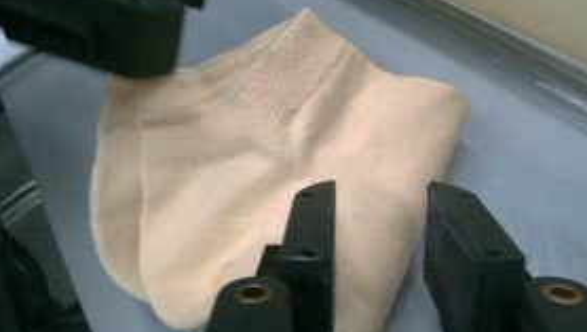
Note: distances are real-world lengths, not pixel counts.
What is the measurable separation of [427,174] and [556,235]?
0.042 m

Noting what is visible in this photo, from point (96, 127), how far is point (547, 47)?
0.622 feet

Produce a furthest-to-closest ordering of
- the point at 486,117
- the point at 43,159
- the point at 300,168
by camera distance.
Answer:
the point at 43,159 > the point at 486,117 > the point at 300,168

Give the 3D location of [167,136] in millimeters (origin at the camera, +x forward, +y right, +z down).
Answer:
(139, -36, -8)

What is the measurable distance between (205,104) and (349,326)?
78mm

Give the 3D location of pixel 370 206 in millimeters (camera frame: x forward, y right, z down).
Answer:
(108, 19, 10)

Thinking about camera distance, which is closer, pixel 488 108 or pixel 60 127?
pixel 488 108

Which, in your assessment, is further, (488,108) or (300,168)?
(488,108)

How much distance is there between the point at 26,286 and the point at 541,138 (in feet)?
0.604

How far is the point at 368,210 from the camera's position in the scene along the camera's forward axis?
4.23 inches

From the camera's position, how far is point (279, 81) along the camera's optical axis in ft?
0.442

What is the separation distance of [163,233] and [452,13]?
0.444 ft

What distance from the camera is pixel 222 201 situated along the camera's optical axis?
11.9 centimetres

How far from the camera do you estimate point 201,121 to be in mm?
141

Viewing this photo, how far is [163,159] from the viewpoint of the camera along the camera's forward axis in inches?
5.14

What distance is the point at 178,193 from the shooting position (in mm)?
126

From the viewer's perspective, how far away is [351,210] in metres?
0.108

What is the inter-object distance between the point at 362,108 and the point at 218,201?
4.9 centimetres

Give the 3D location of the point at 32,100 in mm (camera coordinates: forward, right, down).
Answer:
(247, -130, -33)

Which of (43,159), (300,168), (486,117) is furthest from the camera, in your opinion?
(43,159)

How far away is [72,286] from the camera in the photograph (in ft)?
0.548

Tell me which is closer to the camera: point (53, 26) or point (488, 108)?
point (53, 26)

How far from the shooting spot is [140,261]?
123mm
